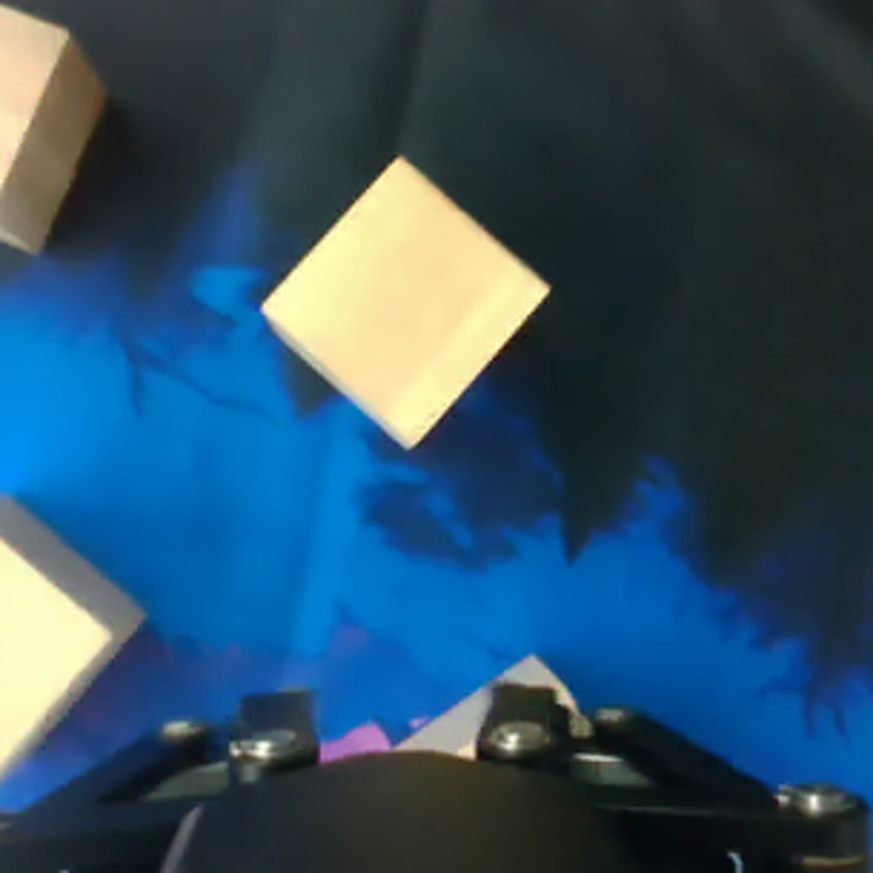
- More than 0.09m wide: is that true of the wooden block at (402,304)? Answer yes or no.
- No
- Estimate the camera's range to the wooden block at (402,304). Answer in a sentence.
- The range from the camera to the wooden block at (402,304) is 0.364m.
